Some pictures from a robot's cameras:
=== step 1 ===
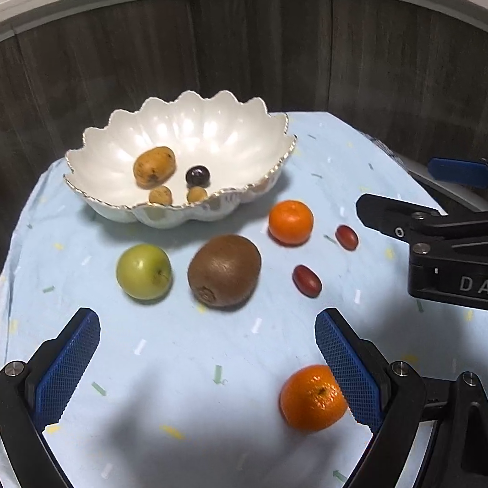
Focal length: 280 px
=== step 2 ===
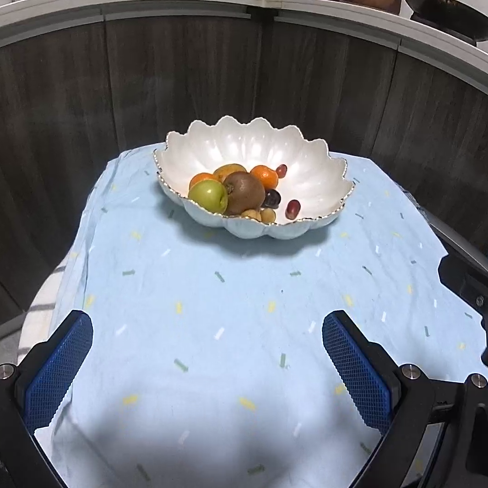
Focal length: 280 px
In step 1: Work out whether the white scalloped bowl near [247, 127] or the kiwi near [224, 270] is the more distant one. The white scalloped bowl is farther.
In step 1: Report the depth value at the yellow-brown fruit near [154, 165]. The camera is 0.329 m from the yellow-brown fruit near [154, 165].
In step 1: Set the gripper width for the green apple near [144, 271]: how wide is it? Something like 0.048 m.
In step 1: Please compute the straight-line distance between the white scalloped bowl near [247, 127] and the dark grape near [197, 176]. I get 0.125 m.
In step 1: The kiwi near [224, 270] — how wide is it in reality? 0.055 m wide.
